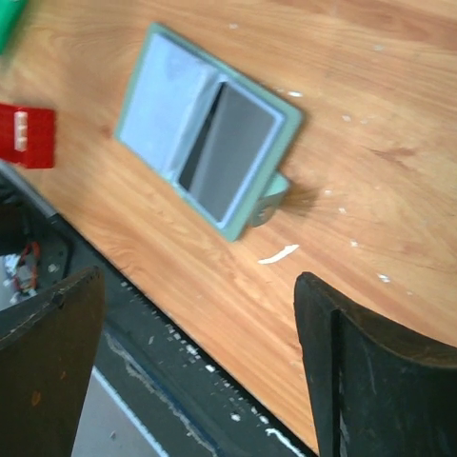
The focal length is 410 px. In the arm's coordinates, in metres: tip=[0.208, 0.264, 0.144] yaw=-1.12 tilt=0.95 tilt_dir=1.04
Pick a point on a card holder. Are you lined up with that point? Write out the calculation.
Card holder: at (208, 142)
Going straight down, the gripper lands at: (340, 232)
Error right in the image ≈ -0.095 m
Error up in the image ≈ 0.059 m
Image right, in the arm's axes = (cos(yaw), sin(yaw)) = (cos(-1.12), sin(-1.12)) = (0.436, -0.900)
Image up, in the arm's axes = (-sin(yaw), cos(yaw)) = (0.900, 0.436)
Move = error right × image right + error up × image up = -0.095 × (0.436, -0.900) + 0.059 × (0.900, 0.436) = (0.012, 0.111) m
New position = tip + move = (0.208, 0.264) + (0.012, 0.111) = (0.220, 0.375) m
Distance to move = √(0.012² + 0.111²) = 0.112 m
Lined up (within 0.02 m)? 0.112 ≥ 0.02, so no
